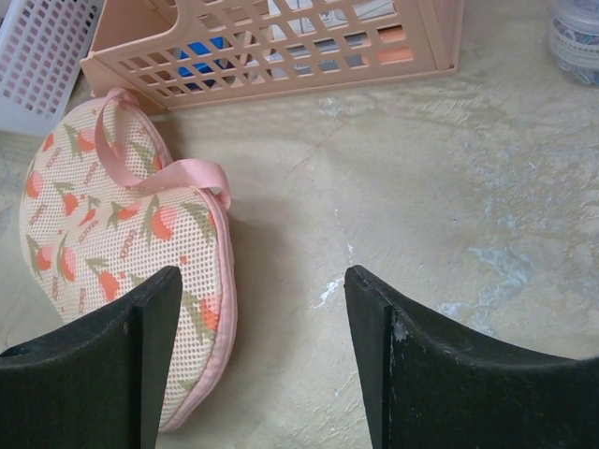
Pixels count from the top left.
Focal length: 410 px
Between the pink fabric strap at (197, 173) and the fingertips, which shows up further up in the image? The pink fabric strap at (197, 173)
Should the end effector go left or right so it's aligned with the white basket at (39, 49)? Left
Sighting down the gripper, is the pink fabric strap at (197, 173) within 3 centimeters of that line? No
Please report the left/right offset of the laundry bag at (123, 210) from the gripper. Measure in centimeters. 10.8 centimeters to the left
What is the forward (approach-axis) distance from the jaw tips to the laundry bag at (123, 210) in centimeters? Approx. 12.3 centimeters
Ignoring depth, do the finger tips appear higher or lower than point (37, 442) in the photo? Higher
